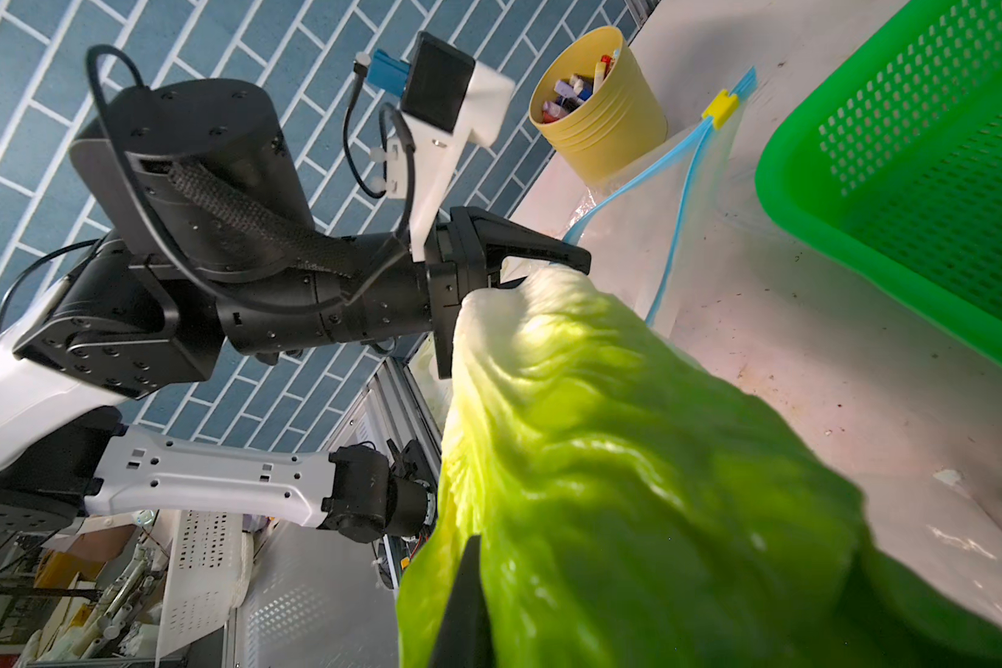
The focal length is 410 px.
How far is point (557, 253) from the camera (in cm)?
24.0
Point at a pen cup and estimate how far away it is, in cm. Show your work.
Location: (616, 126)
Edge pixels: (558, 57), (643, 154)
Apparent size = sqrt((643 - 558)^2 + (154 - 57)^2) = 129 px
Actual size ≈ 14.4 cm
Depth = focal length * actual size / apparent size = 410 * 14.4 / 129 = 45.8 cm
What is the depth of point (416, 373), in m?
0.682
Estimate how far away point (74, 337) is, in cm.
19.6
